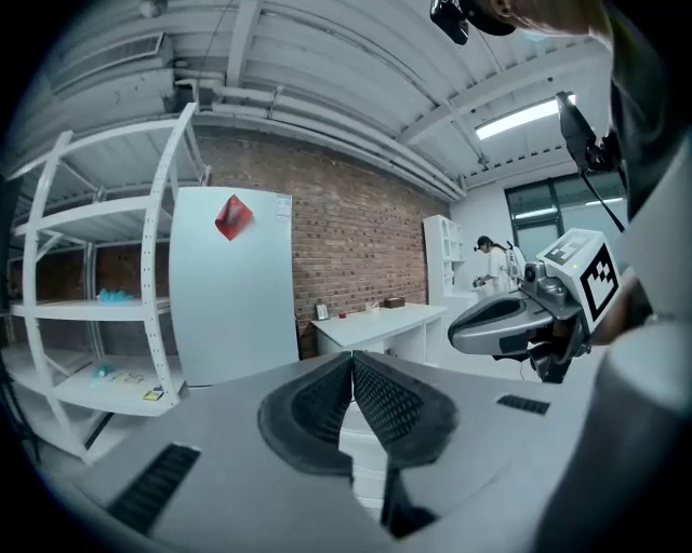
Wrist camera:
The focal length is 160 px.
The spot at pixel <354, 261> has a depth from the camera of 5.3 ft.
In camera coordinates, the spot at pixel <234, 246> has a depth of 1.9 ft.
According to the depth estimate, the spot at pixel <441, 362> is 5.4 ft from the camera.
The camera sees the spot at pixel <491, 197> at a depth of 7.3 ft.
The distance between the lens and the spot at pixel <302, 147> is 4.4 ft.
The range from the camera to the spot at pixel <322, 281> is 4.7 ft.
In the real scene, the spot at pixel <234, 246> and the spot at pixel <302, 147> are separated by 4.5 ft, point to point.
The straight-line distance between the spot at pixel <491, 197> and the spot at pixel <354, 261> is 9.5 ft.
